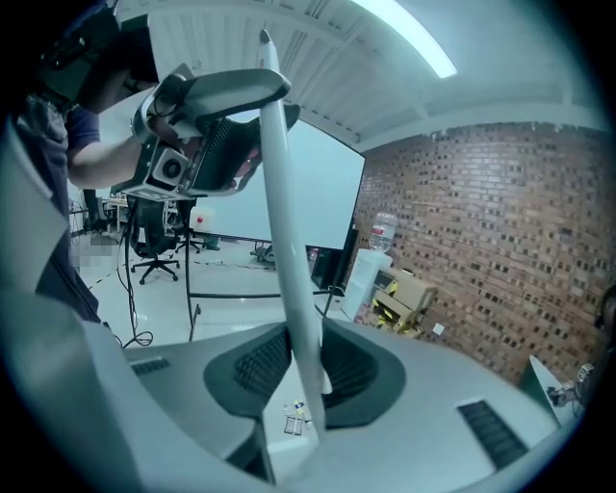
Between the spot at column 428, row 166 and the spot at column 318, row 193, the object deeper in the scene is the spot at column 428, row 166.
The 3D distance between the spot at column 318, row 193 and the spot at column 384, row 317 comes to 4.0 feet.
The scene depth at the spot at column 429, row 168 is 4.0 feet.
